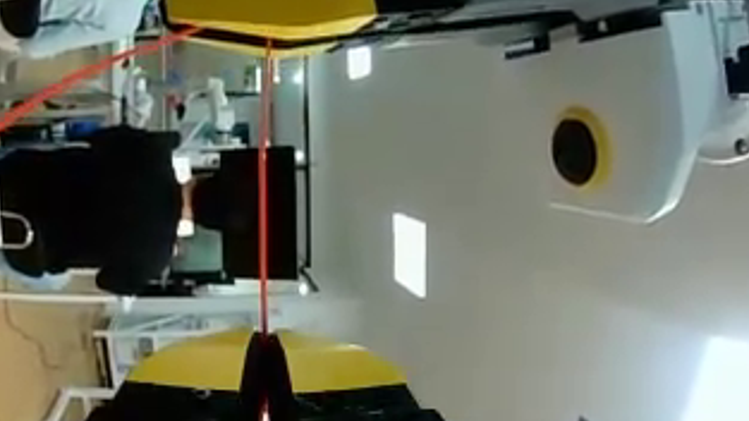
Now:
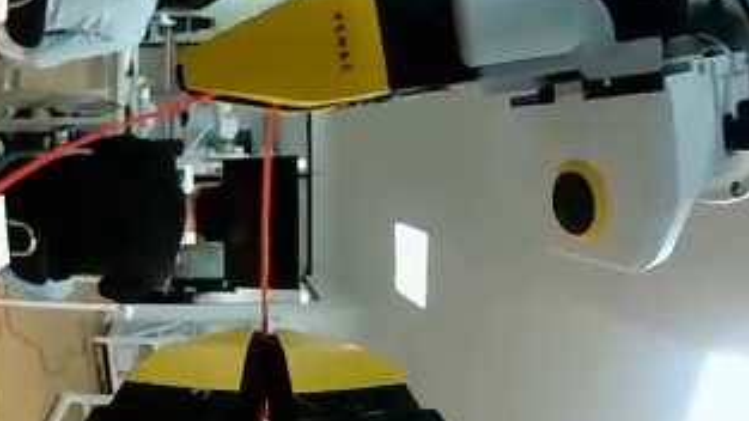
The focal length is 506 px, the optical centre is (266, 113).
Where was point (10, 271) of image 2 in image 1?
[5, 261]
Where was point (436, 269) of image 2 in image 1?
[435, 258]
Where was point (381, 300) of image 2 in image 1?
[381, 290]
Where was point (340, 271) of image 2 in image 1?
[339, 262]
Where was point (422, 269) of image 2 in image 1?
[421, 258]
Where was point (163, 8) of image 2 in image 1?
out of view
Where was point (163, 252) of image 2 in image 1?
[161, 242]
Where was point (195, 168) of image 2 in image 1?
[191, 160]
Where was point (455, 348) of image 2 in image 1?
[455, 337]
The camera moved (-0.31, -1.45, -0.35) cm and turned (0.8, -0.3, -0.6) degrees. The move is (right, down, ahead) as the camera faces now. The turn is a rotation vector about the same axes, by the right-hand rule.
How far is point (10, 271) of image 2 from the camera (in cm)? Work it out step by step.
Match in image 1: (5, 261)
Lens distortion: too large to triangulate
Depth ≈ 134.8 cm
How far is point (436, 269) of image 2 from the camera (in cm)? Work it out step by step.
Match in image 1: (435, 258)
Lens distortion: too large to triangulate
Depth ≈ 326.1 cm
